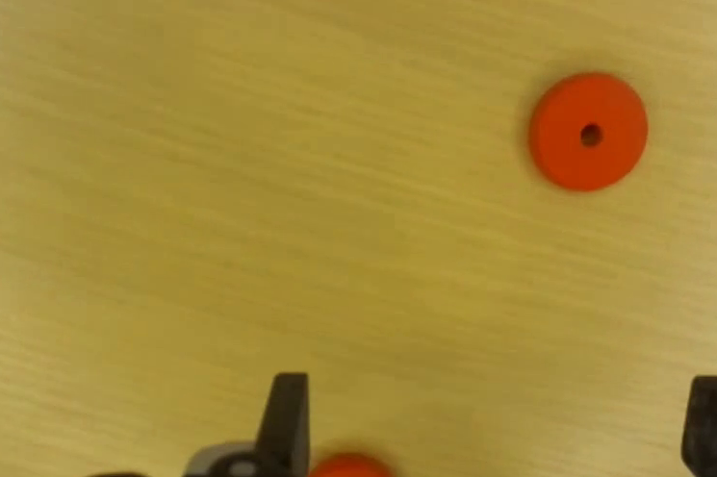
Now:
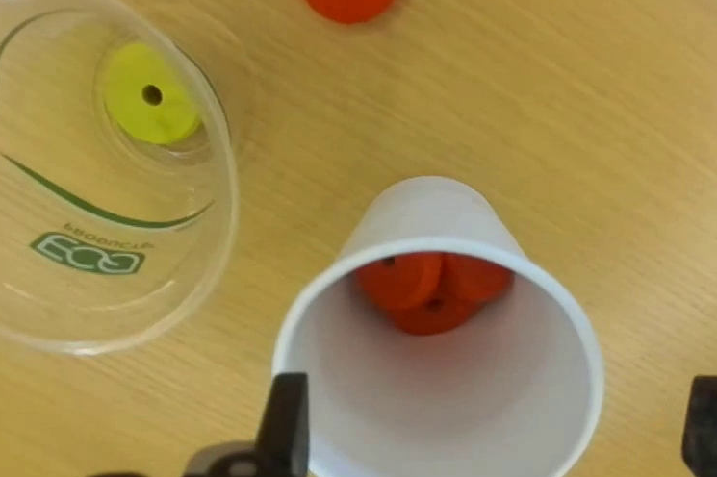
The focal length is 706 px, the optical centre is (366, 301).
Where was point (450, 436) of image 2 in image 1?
out of view
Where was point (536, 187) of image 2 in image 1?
out of view
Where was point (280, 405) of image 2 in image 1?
on the gripper
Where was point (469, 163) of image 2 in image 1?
out of view
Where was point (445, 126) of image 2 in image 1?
out of view
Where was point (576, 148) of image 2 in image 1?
out of view
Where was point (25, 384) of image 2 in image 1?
out of view
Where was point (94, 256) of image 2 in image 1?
out of view
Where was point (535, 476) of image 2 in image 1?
out of view
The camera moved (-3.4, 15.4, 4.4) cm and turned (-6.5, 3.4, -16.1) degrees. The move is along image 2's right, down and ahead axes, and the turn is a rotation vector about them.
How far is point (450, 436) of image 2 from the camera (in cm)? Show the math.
Match in image 1: out of view, so can't triangulate
Depth ≈ 23.4 cm
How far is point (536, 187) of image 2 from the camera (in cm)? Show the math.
Match in image 1: out of view, so can't triangulate
Depth ≈ 27.5 cm
